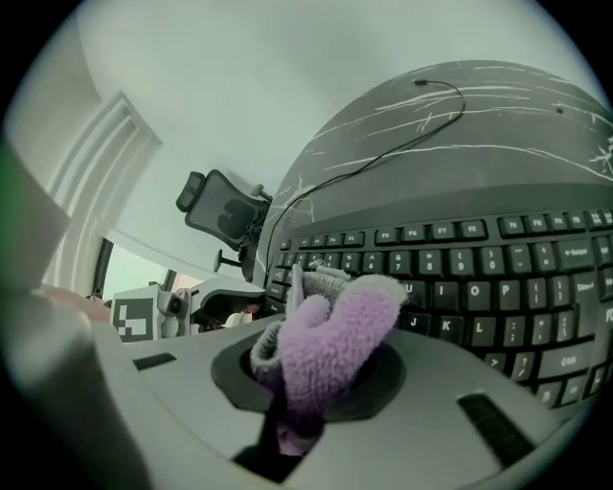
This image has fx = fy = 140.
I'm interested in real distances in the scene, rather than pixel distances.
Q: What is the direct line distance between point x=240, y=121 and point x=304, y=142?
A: 37.1cm
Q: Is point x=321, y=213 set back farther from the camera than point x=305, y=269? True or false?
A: true
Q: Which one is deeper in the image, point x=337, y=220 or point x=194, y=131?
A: point x=194, y=131
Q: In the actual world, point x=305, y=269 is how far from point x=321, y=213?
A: 9.0cm
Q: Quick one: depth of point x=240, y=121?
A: 60.2cm
